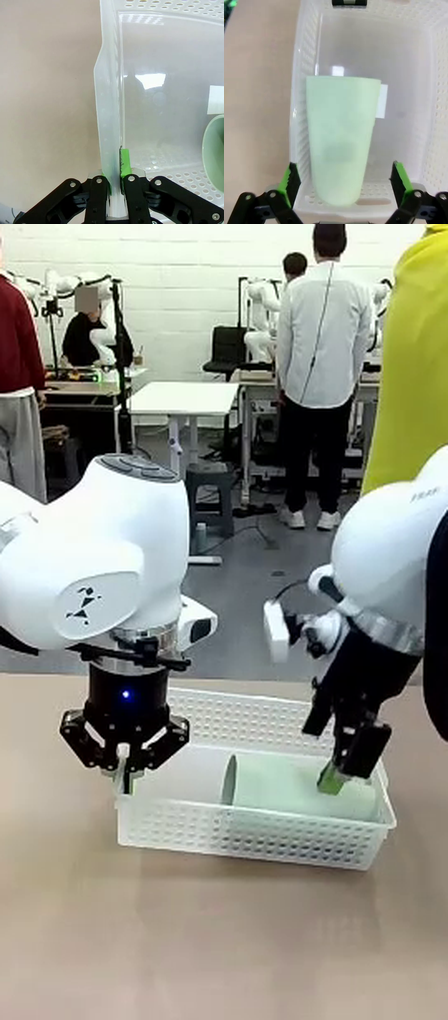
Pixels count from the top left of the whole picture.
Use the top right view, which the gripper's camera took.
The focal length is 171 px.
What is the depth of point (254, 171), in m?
0.258
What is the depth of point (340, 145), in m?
0.169
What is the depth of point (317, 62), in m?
0.259
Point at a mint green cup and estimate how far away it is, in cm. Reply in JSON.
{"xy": [341, 145], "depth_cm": 16.9}
